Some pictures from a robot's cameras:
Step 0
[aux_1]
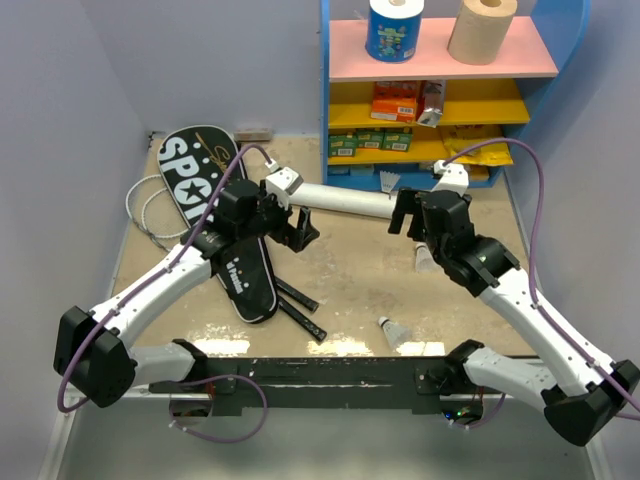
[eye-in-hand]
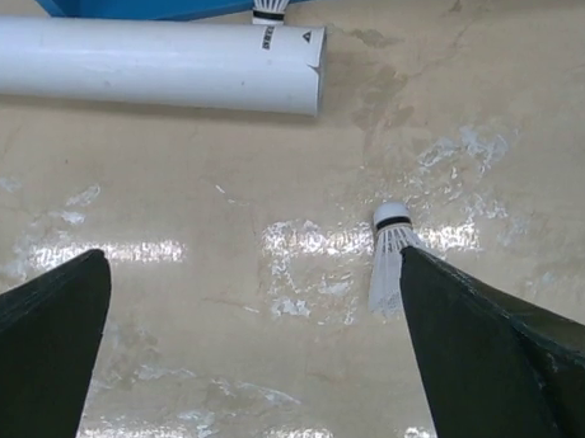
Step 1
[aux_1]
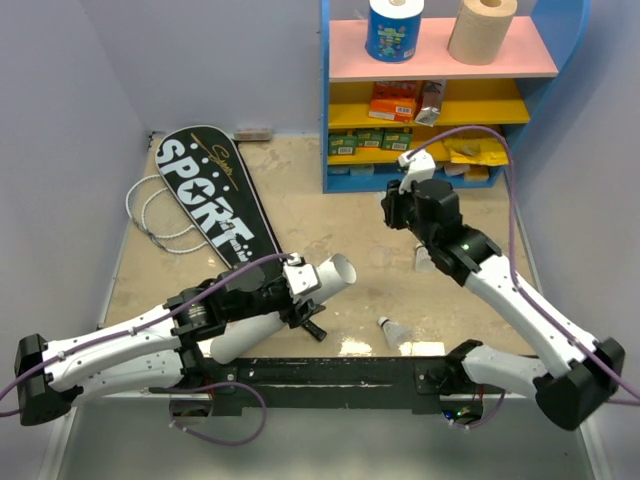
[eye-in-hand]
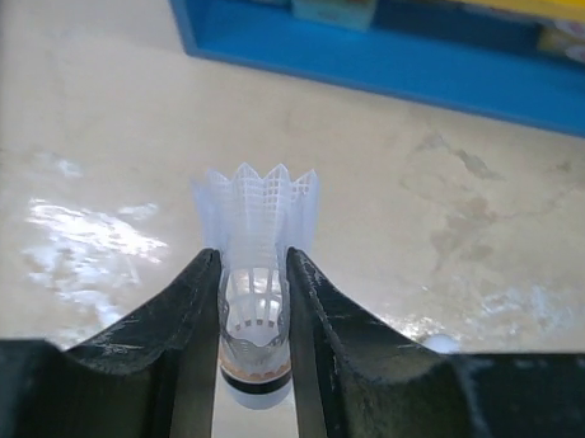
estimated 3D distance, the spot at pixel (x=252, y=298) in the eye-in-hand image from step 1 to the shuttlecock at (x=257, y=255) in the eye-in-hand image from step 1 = 1.4 cm.
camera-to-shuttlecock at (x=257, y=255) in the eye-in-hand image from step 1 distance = 14.8 cm.
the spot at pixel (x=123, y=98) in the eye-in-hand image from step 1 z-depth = 42.6 cm.
